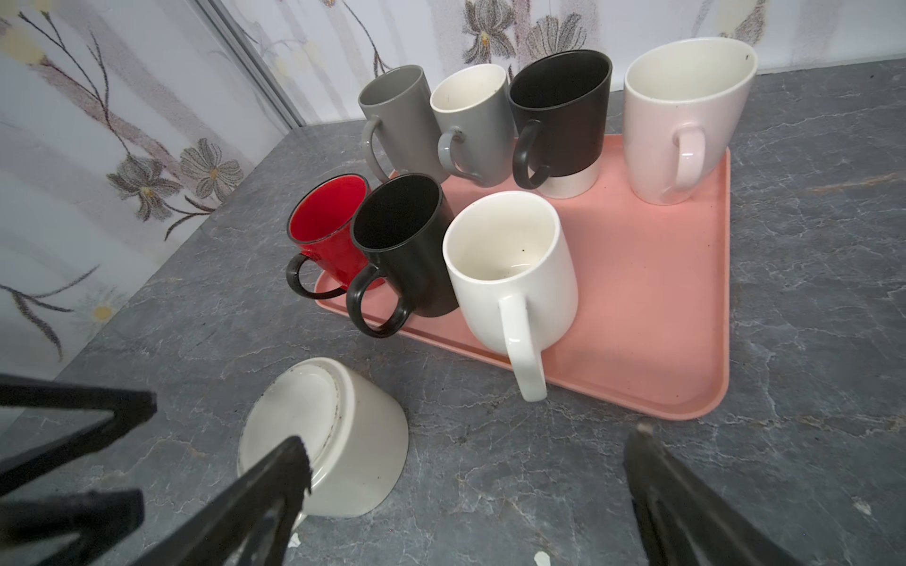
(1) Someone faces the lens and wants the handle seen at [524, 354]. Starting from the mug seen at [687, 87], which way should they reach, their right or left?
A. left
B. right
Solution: B
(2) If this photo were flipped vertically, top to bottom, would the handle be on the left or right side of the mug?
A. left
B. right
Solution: A
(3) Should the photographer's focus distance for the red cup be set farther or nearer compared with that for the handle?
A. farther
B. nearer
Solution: A
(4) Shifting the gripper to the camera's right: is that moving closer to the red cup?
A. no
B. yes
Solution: A
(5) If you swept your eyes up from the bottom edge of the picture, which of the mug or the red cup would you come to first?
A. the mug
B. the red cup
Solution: B
